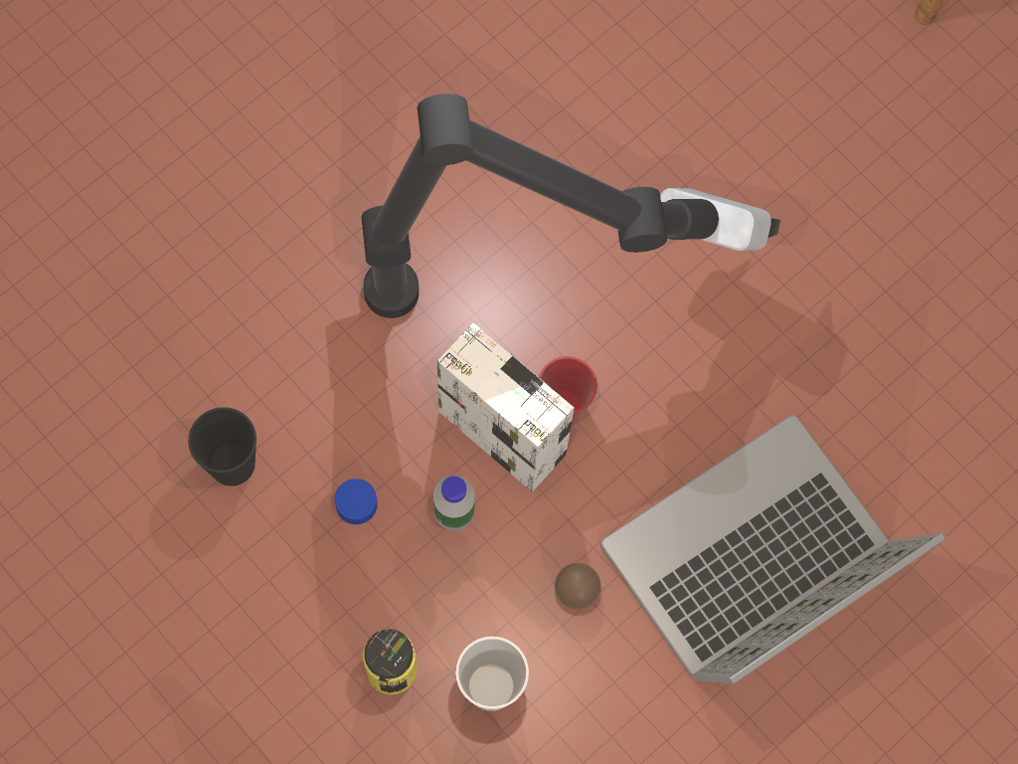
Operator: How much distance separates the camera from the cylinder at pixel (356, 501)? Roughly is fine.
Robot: I'd estimate 247 cm.
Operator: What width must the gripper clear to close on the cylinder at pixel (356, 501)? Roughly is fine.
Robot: My estimate is 5 cm.
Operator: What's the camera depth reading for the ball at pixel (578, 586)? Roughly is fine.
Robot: Roughly 242 cm.
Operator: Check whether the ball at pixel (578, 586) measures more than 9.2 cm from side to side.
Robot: No.
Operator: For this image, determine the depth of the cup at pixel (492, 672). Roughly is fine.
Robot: That's 243 cm.
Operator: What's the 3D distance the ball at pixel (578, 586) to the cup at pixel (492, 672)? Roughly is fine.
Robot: About 15 cm.
